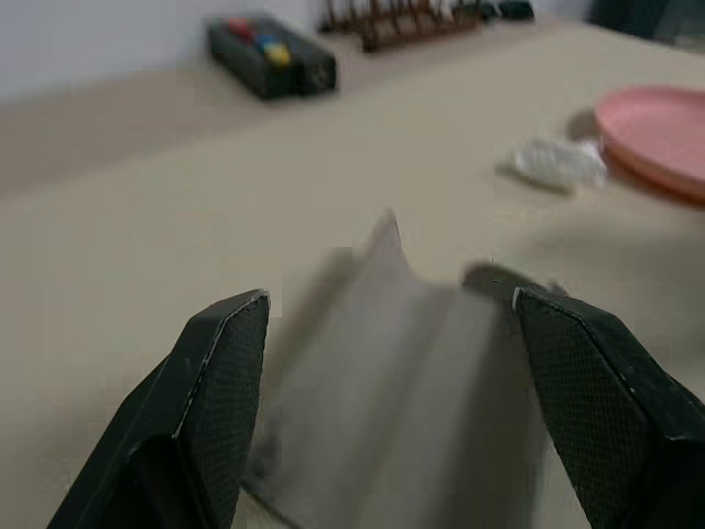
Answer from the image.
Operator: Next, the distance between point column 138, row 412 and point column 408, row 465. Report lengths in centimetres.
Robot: approx 14.0 cm
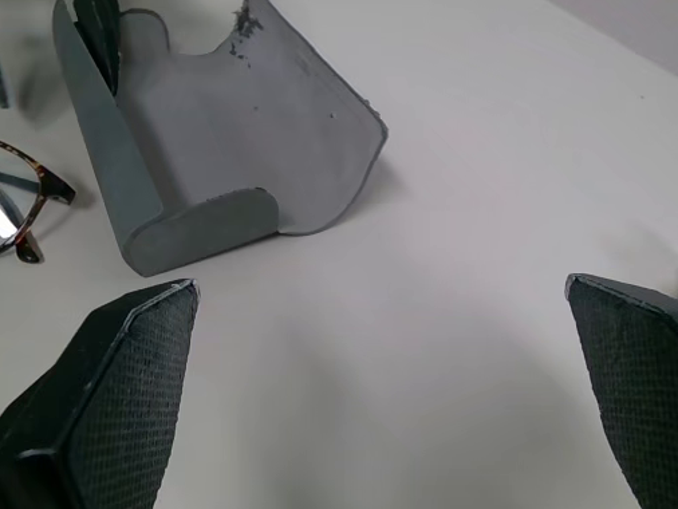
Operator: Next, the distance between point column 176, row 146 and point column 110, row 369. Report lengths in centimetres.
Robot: approx 19.7 cm
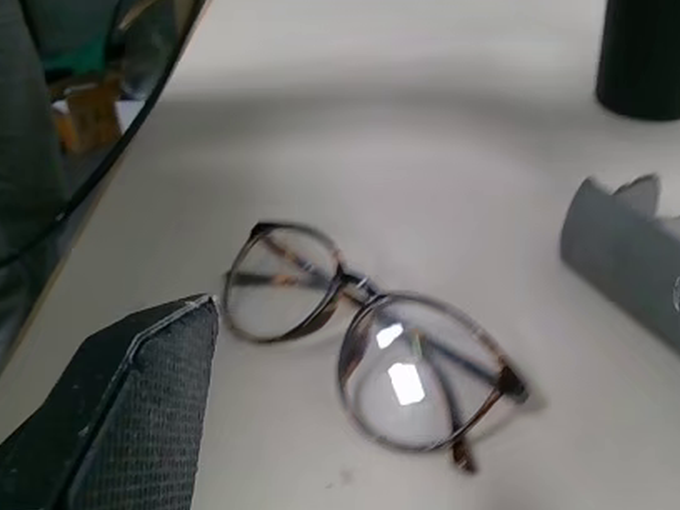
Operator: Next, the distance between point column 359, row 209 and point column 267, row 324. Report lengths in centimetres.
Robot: approx 8.3 cm
